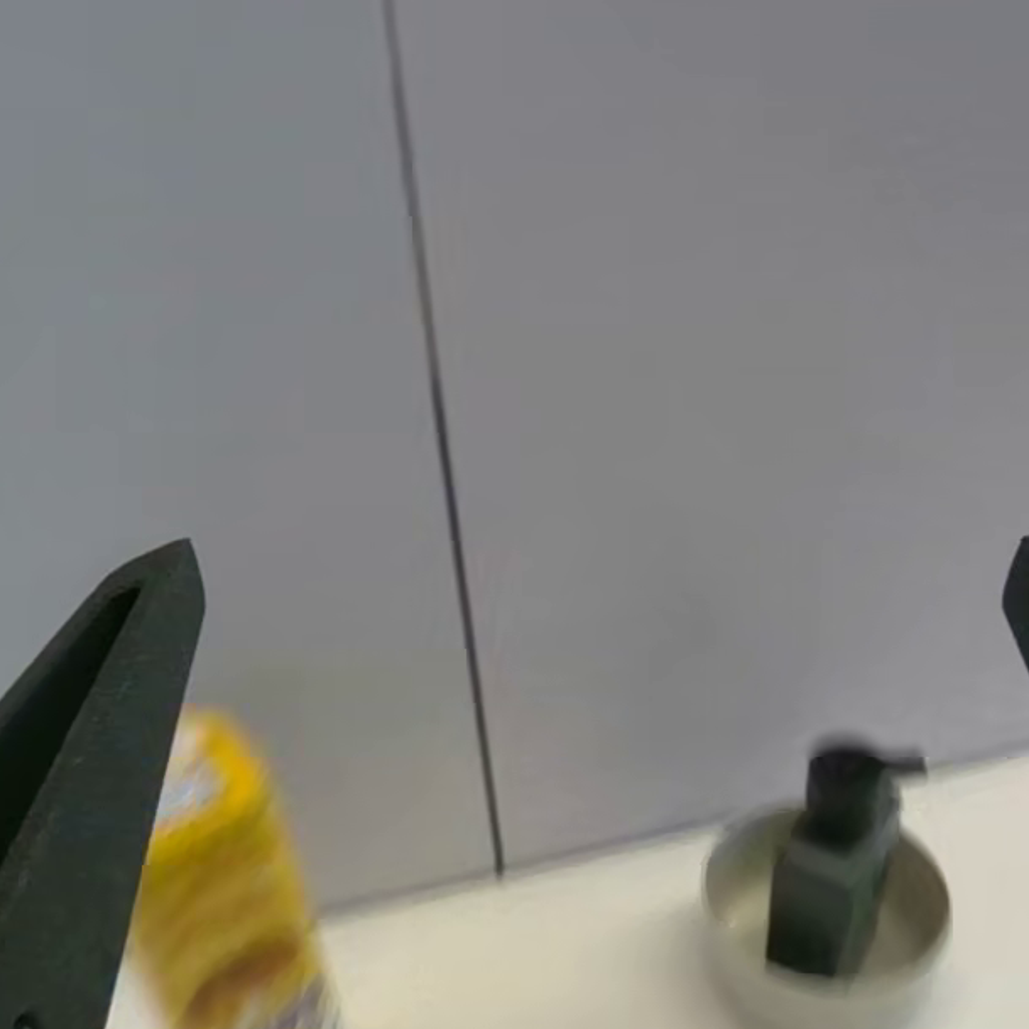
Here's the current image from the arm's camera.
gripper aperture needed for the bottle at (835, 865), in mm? Somewhere near 47 mm.
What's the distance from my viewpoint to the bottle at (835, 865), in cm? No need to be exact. The depth is 46 cm.
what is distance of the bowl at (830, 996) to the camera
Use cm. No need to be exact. The bowl at (830, 996) sits about 48 cm away.
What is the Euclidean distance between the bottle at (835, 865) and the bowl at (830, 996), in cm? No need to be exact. Best guess: 7 cm.
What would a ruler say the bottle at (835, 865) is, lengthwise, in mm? 112 mm end to end.
